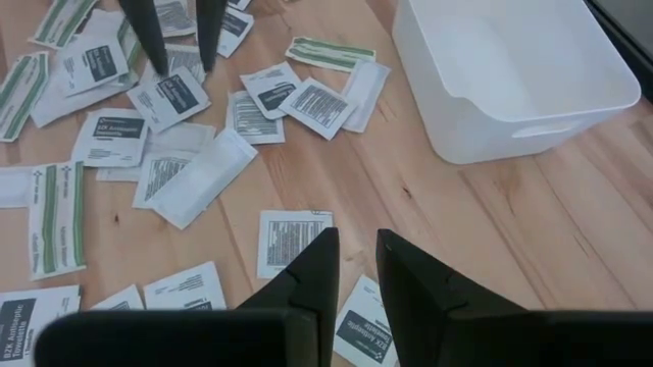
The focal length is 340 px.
Measured sideways from the fingers, the position of the square packet near (291, 240) is 0.043 m to the left.
The square packet near (291, 240) lies ahead of the gripper tips, along the gripper axis, by 0.124 m.
